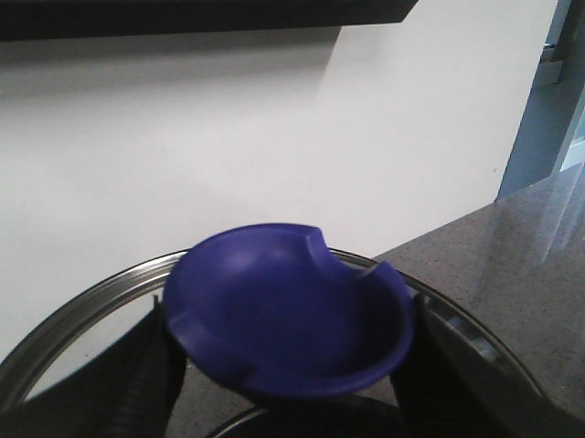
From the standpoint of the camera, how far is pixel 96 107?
29.6cm

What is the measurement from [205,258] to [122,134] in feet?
0.729

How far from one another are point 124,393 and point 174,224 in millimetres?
288

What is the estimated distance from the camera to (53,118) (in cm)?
28.3

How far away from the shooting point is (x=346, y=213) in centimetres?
51.1

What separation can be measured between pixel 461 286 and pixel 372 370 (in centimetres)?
48.3

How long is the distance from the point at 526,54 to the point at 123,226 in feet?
1.813

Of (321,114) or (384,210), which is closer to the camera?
(321,114)

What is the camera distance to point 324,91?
41.4 cm

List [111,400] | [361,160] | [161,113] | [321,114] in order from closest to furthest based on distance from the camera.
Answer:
[111,400]
[161,113]
[321,114]
[361,160]

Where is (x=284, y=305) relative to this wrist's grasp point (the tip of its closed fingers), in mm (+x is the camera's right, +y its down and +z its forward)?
(-2, -5, 6)

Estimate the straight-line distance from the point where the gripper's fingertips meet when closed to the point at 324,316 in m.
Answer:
0.010

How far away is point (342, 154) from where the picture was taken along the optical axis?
1.524ft

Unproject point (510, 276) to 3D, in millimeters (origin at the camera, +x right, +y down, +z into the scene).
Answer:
(268, 94, 560)

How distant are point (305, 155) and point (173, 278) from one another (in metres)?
0.330

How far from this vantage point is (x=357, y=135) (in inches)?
18.38

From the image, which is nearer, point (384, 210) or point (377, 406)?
point (377, 406)

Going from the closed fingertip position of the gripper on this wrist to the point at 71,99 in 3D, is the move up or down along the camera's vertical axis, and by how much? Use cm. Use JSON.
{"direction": "up", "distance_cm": 9.7}

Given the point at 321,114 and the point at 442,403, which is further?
the point at 321,114

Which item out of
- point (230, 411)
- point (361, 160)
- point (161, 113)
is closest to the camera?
point (161, 113)

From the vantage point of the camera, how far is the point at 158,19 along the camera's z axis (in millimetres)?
238

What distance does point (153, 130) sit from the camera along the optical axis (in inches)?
12.86

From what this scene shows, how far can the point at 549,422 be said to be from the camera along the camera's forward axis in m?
0.066

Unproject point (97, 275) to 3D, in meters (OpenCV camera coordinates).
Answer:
(-0.148, 0.056, 0.343)

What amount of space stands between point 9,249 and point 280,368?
261 millimetres

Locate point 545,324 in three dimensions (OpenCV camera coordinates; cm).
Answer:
(27.2, 13.4, 49.2)

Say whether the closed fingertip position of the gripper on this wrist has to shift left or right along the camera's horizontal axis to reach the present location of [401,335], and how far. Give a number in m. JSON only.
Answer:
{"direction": "right", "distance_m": 0.025}
